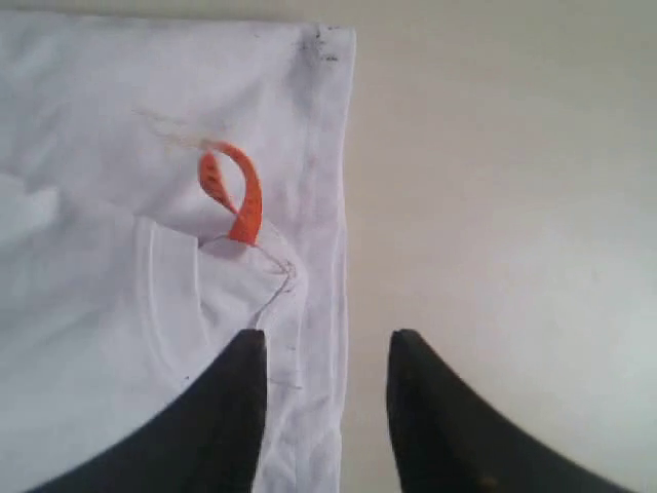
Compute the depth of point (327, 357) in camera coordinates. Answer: 10.7 inches.
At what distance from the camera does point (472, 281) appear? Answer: 11.9 inches.
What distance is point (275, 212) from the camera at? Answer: 10.5 inches.
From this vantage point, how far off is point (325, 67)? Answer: 10.7 inches.
